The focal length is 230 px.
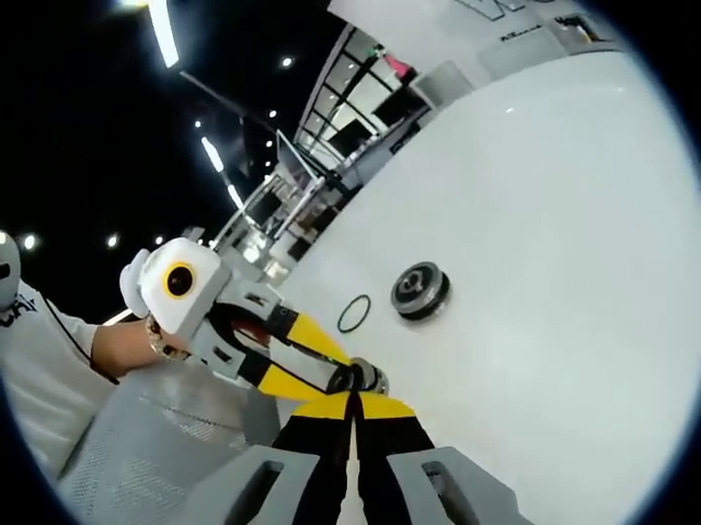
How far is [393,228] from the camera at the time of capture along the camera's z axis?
11.77 inches

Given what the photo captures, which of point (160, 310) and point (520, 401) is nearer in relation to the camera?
point (520, 401)

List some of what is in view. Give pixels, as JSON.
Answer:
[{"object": "loose ring", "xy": [353, 314]}]

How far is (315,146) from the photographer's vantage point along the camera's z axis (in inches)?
185.94

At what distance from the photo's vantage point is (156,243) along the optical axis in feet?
9.916

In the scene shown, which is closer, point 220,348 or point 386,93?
point 220,348

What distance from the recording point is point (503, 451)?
0.199 feet

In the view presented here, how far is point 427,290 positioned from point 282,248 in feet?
13.549

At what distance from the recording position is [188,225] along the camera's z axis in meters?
3.783

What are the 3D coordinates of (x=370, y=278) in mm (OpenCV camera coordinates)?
(19, -1, 256)

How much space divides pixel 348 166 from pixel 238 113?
7.046 ft

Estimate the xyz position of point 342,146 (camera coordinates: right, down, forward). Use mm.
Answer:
(-129, -1587, 2421)

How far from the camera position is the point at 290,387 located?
0.137 meters

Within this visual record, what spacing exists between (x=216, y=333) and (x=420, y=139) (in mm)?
754

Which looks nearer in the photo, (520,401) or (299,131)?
(520,401)

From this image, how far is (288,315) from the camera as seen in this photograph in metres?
0.159

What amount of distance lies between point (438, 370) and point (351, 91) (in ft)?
14.383

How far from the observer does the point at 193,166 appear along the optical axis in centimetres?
265.2
